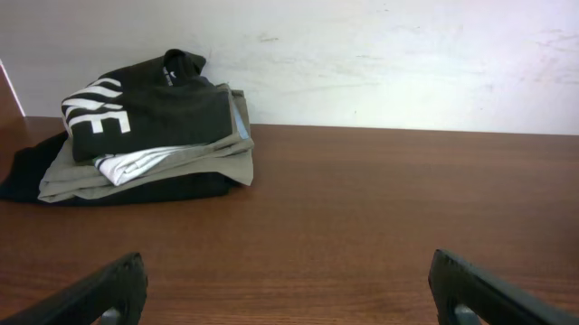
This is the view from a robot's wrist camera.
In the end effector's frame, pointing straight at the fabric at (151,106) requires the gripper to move down.
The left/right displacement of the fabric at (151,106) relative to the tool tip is 201 millimetres left.
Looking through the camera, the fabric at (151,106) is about 422 millimetres away.
